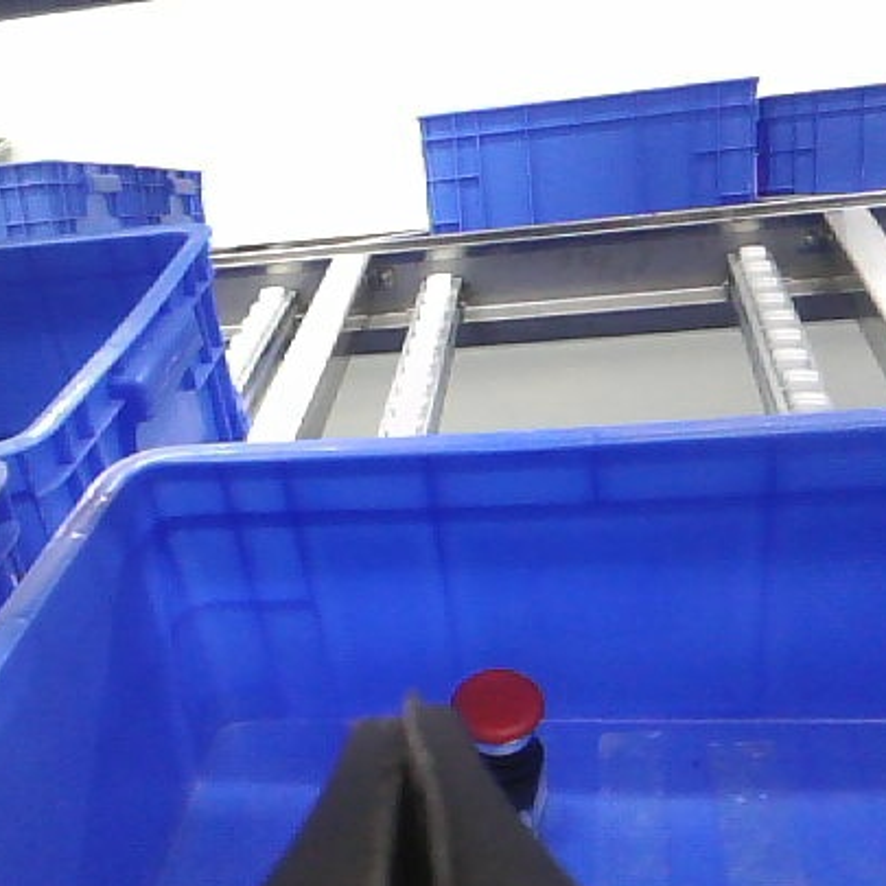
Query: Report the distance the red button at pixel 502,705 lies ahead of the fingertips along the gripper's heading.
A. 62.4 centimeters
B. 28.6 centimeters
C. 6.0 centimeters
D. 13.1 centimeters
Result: B.
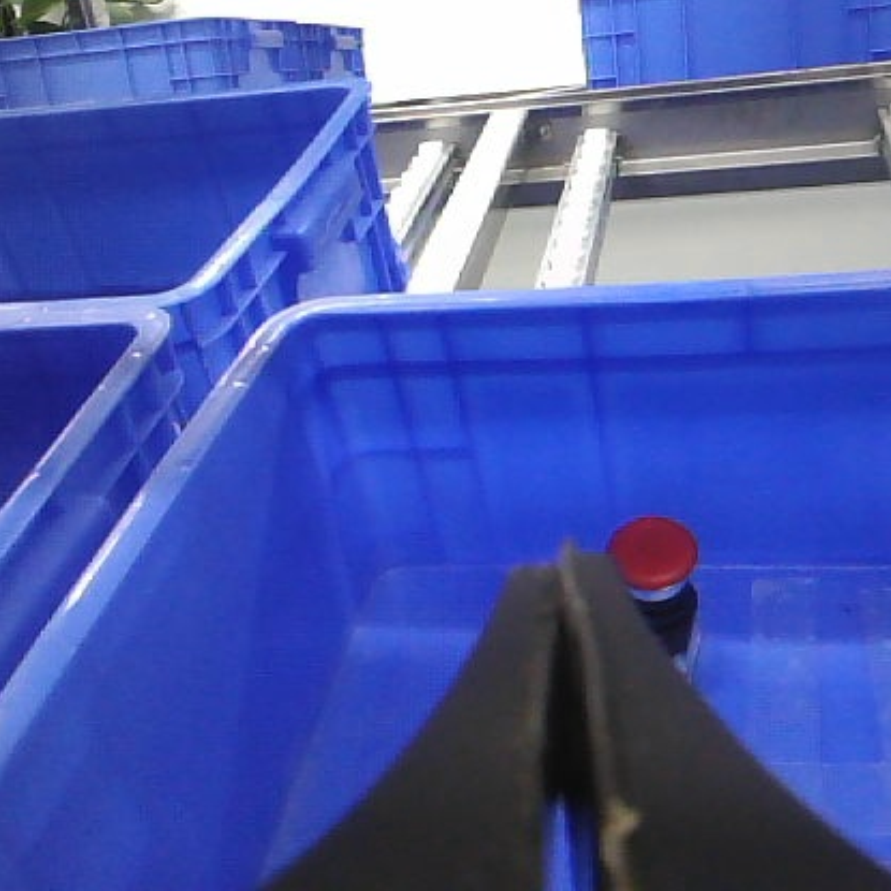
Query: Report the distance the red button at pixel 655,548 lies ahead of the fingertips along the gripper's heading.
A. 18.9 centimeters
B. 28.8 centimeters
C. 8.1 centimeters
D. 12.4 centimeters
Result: B.
